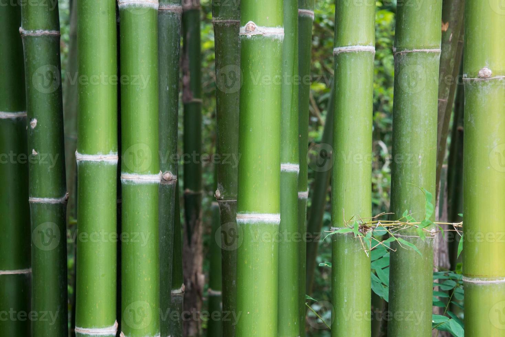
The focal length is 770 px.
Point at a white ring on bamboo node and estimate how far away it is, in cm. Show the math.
Location: (416, 50)
Endpoints: (393, 51), (441, 50)
Apparent span = sqrt((441 - 393)**2 + (51 - 50)**2) = 48 px
Physical span ~ 8.5 cm
Depth = focal length * physical span / apparent span = 770 * 8.5 / 48 = 136.4 cm
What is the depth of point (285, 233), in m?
1.392
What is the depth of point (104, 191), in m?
1.368
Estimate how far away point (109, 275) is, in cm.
137.5
